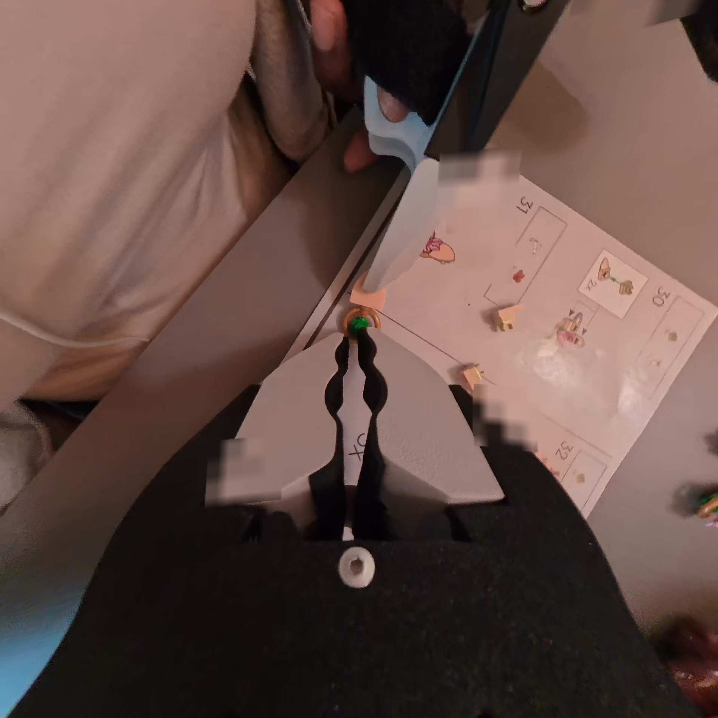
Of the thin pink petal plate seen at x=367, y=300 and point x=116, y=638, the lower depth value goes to point x=116, y=638.
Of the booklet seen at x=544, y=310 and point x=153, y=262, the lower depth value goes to point x=153, y=262.
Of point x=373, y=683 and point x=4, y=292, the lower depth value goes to point x=373, y=683.
